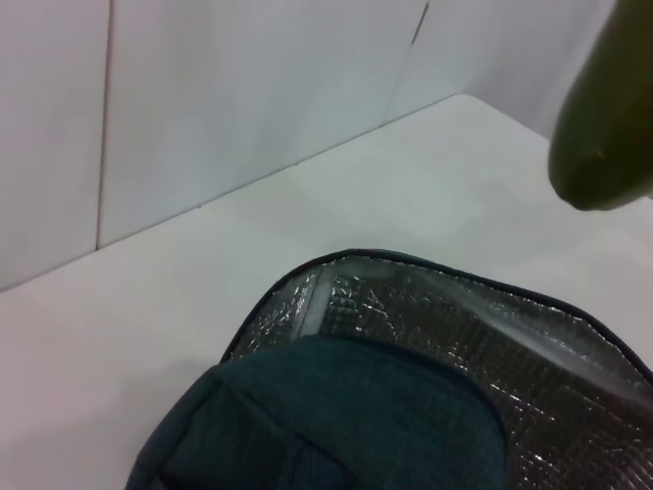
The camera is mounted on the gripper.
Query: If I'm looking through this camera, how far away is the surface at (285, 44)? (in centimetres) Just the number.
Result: 48.8
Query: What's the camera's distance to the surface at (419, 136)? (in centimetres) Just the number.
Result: 75.4
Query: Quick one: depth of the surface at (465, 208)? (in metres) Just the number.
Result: 0.664
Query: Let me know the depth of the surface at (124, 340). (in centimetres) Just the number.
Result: 41.9
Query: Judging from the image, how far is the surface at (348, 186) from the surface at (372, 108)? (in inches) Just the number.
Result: 4.3
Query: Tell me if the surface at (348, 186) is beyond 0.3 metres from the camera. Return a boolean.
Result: True
